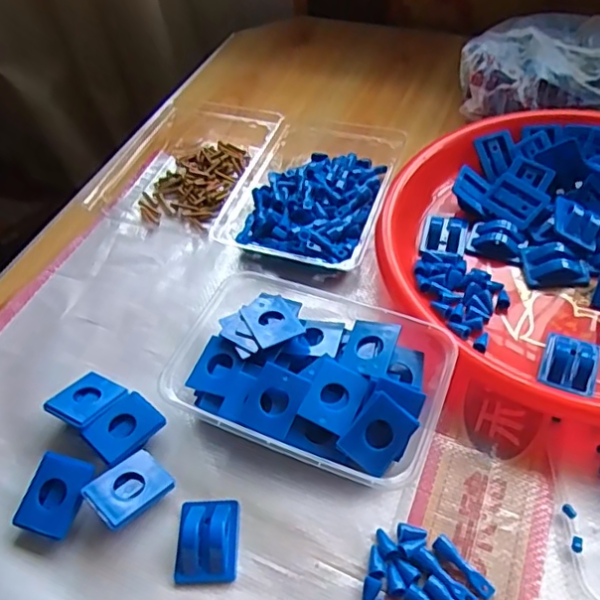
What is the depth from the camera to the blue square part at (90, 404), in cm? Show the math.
Edges: (43, 407), (127, 390)
Real span across the line of sight ≈ 5.6 cm
Span in pixels = √((127 − 43)² + (407 − 390)²) = 86 px
Focal length ≈ 580 px
Distance = focal length × real span / span in pixels = 580 × 5.6 / 86 = 37.8 cm
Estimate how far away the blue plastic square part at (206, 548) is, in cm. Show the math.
Edges: (206, 500), (206, 584)
Real span across the line of sight ≈ 4.7 cm
Span in pixels = 584 − 500 = 84 px
Distance = focal length × real span / span in pixels = 580 × 4.7 / 84 = 32.5 cm
